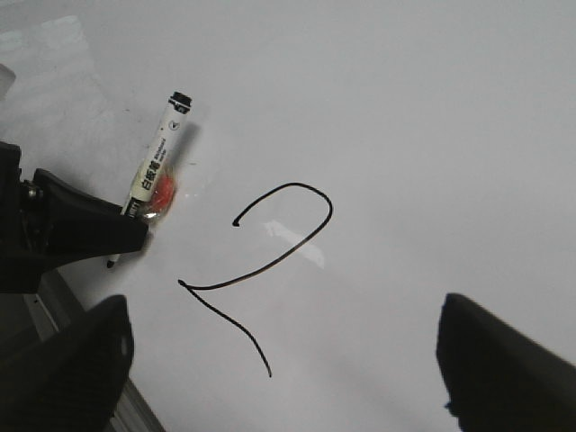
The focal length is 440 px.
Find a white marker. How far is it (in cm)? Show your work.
Location: (147, 177)
Endpoints: (130, 216), (184, 94)
Size in pixels = √((184 − 130)² + (216 − 94)²) = 133 px
Physical size ≈ 9.4 cm
Distance from the camera = focal length × physical size ÷ size in pixels = 440 × 9.4 ÷ 133 = 31.1 cm
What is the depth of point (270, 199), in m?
0.29
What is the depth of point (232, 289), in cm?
28.5
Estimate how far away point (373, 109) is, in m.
0.27
